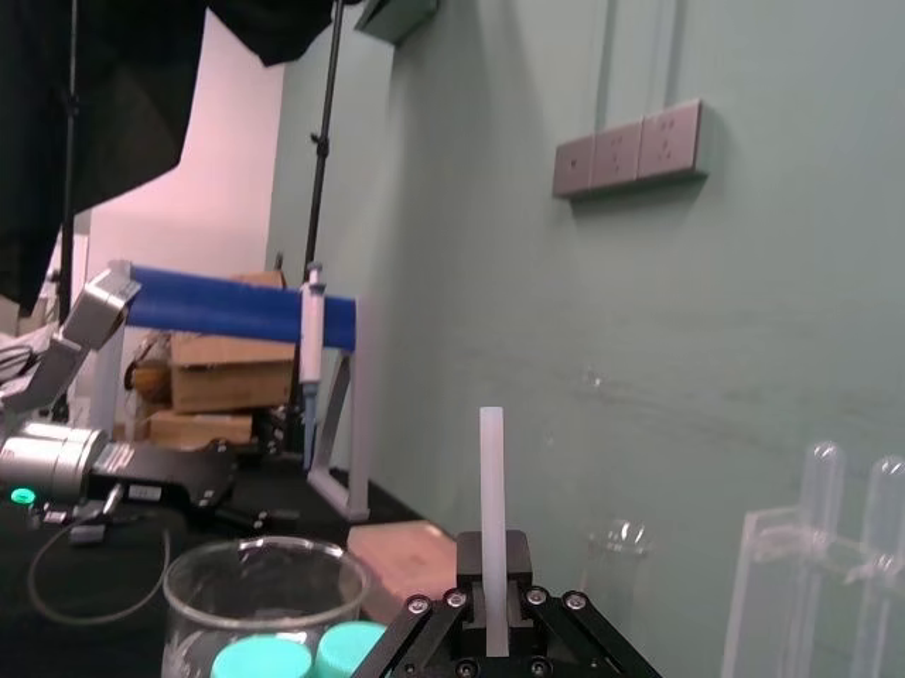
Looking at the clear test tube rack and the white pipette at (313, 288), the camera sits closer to the clear test tube rack.
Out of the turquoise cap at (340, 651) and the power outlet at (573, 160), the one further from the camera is the power outlet.
